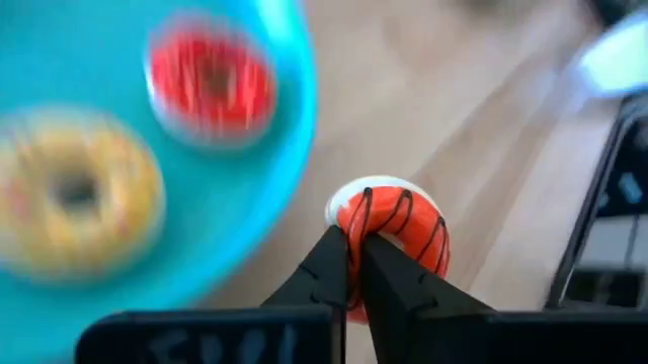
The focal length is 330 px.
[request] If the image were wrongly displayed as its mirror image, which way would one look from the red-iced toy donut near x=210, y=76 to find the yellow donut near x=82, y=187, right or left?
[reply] Right.
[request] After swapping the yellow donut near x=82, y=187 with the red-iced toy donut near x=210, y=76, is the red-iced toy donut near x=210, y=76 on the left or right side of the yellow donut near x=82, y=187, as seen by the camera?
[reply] Left.
